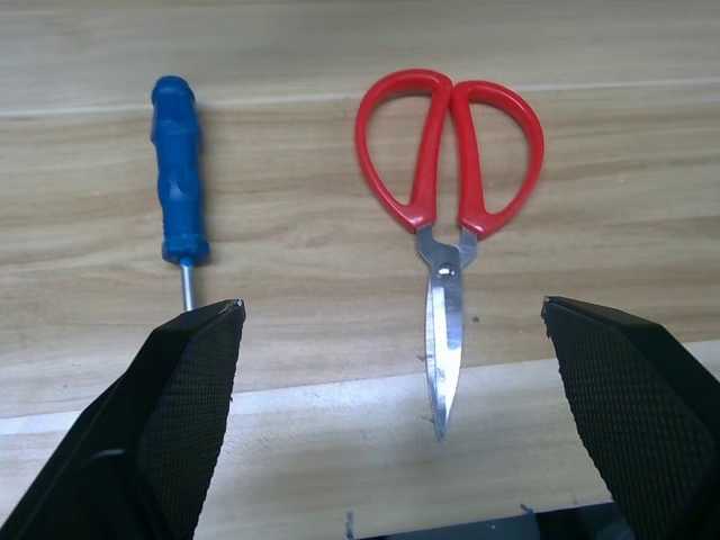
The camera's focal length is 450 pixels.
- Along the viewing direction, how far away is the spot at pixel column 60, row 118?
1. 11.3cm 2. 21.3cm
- 2. 21.3cm
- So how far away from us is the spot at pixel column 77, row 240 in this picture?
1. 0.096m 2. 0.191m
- 2. 0.191m
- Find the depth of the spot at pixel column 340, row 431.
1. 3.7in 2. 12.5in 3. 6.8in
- 3. 6.8in
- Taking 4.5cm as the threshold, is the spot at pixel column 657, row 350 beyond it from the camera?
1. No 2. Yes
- 2. Yes
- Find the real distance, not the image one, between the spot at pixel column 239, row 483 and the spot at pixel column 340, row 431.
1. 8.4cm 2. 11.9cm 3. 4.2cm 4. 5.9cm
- 3. 4.2cm
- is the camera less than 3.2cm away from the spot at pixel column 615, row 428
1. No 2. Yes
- 1. No
